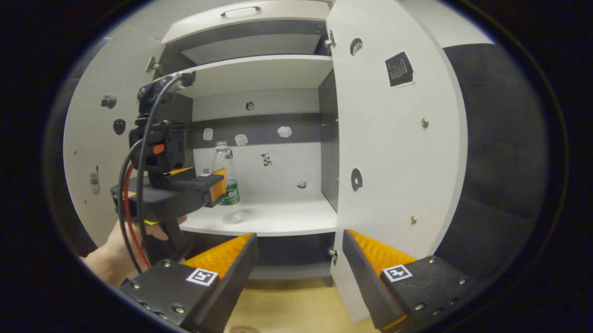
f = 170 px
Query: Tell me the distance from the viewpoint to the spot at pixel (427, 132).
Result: 0.10 metres.
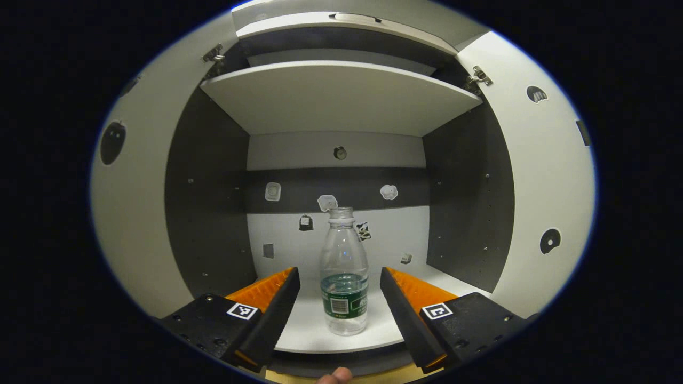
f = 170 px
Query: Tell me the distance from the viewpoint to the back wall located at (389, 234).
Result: 0.41 metres.
